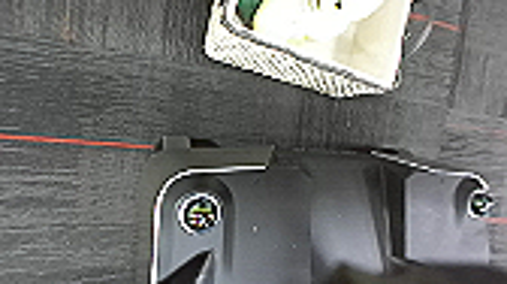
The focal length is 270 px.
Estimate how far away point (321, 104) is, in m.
0.72
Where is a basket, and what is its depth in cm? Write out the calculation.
Pixel: (360, 74)
Edge pixels: (206, 48), (399, 48)
Apparent size = 399 − 206 = 193 px
Real size ≈ 40.6 cm
Distance = focal length × real size ÷ apparent size = 270 × 40.6 ÷ 193 = 56.8 cm
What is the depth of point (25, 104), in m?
0.50
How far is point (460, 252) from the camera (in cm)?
52.7
